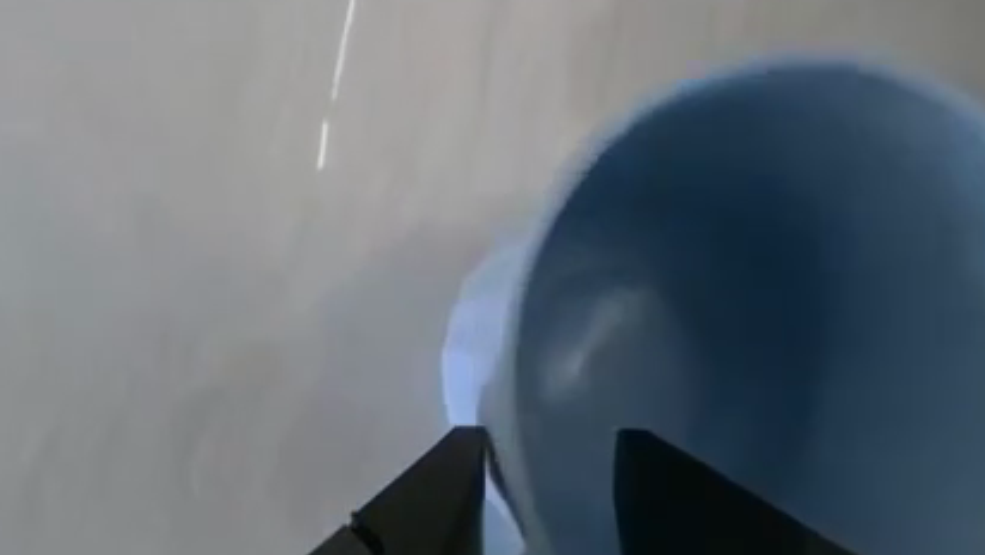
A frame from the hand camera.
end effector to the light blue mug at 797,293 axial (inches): 2
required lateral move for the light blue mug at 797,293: right
